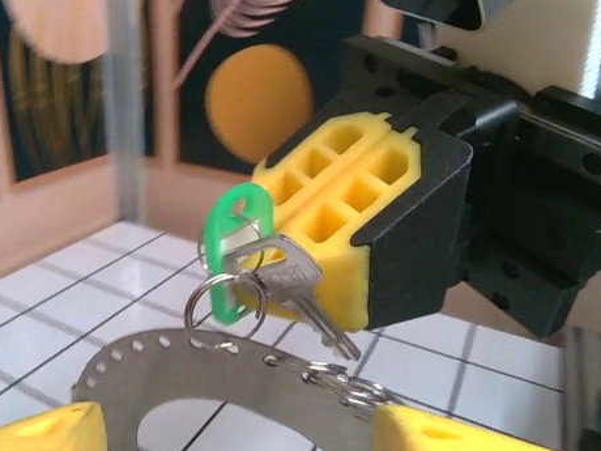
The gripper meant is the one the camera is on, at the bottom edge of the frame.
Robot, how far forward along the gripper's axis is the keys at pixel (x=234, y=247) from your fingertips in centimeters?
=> approx. 5.2 cm
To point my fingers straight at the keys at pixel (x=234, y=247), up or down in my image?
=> up
